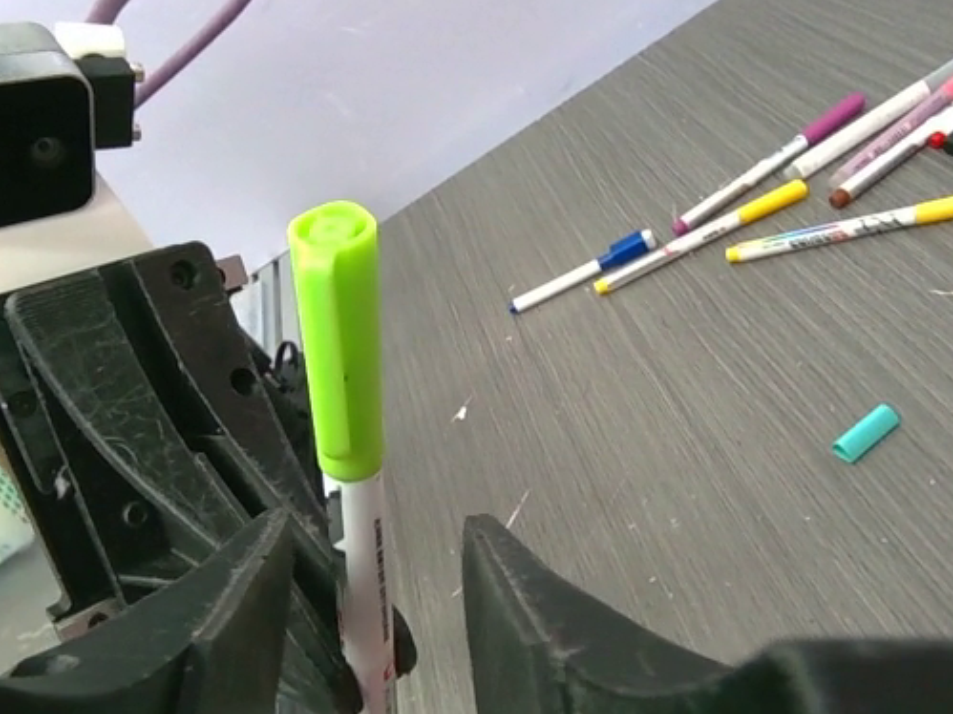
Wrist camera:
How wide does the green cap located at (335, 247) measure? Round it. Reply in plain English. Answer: To fit around the green cap located at (335, 247), the fingers should spread 1 cm.
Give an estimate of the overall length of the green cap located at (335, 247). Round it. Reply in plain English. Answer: The longest visible dimension of the green cap located at (335, 247) is 4 cm.
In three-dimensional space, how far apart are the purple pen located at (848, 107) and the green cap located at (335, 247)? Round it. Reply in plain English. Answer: The direct distance between the purple pen located at (848, 107) and the green cap located at (335, 247) works out to 54 cm.
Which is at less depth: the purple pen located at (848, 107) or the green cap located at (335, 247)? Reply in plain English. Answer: Looking at the purple pen located at (848, 107) and the green cap located at (335, 247), what sits nearer the lens is the green cap.
